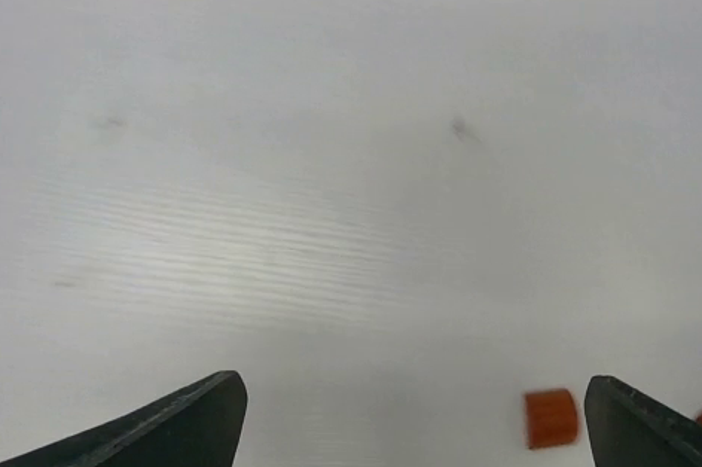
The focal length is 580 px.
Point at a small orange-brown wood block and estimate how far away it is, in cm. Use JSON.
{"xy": [552, 423], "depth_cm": 36.0}
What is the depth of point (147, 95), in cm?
30.7
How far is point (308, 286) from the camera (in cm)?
32.8
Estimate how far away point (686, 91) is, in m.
0.380
